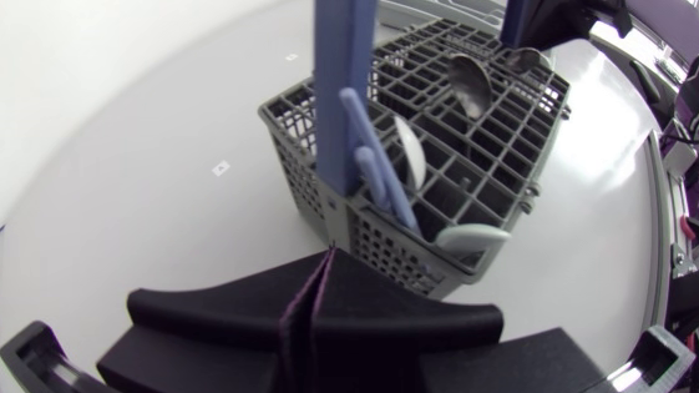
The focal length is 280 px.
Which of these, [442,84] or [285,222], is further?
[285,222]

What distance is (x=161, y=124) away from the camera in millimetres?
337

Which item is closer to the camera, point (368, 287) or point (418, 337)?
point (418, 337)

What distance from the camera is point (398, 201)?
0.380 ft

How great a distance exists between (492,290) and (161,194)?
1.146ft

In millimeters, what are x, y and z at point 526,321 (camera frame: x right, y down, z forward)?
(150, 108, 190)

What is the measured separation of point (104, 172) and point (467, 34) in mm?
483

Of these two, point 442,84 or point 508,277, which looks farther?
point 508,277

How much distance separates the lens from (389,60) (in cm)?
17.8

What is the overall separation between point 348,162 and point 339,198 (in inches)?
0.99

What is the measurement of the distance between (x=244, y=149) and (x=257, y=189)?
0.201 feet

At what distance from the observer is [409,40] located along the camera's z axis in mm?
198

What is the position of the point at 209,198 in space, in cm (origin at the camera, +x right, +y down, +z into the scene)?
(-14.3, 0.4, 26.5)

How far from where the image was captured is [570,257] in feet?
0.709

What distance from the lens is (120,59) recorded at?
37.0 centimetres

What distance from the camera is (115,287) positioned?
20.7 centimetres

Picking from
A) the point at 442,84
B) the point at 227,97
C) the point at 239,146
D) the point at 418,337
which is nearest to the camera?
the point at 418,337

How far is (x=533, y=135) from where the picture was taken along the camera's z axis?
14.4 centimetres

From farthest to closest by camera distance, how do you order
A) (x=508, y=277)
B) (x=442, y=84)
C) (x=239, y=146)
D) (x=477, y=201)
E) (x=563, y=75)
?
(x=563, y=75) → (x=239, y=146) → (x=508, y=277) → (x=442, y=84) → (x=477, y=201)

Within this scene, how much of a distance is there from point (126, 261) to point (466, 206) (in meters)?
0.313

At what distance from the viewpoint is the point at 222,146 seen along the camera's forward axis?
0.999ft

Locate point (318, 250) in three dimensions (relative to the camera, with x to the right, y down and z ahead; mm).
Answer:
(-26, 46, 236)

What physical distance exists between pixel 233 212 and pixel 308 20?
1.481 feet
